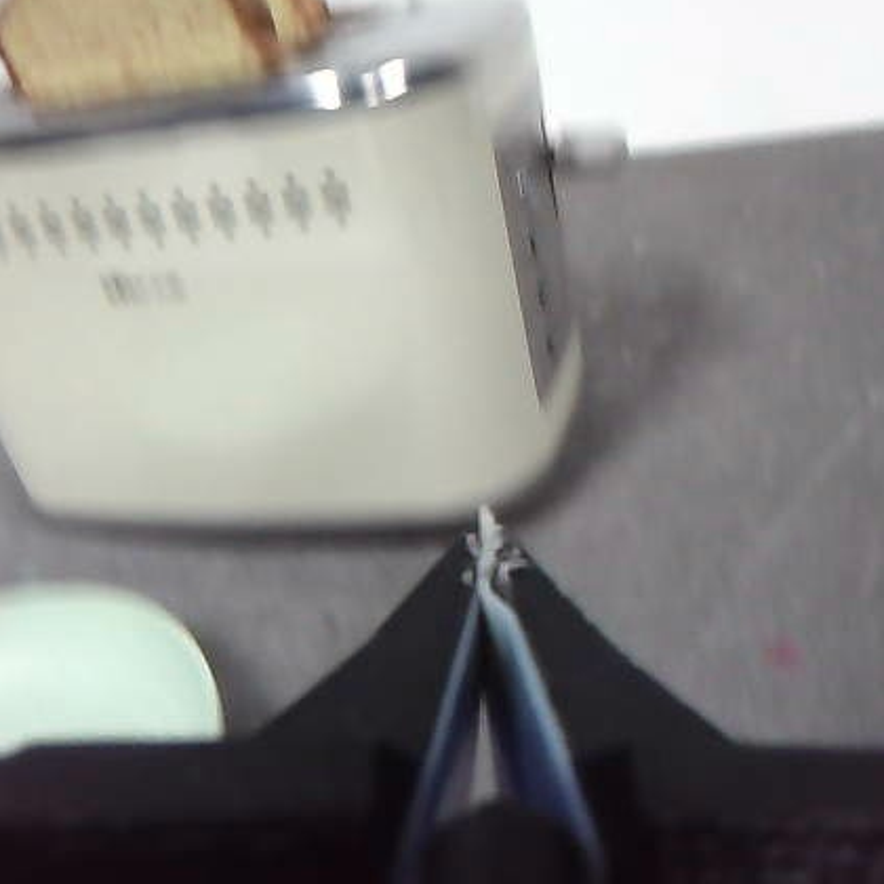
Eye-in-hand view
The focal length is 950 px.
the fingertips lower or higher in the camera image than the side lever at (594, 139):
lower
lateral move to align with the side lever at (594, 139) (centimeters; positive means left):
-4.4
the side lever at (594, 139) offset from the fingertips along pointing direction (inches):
10.7
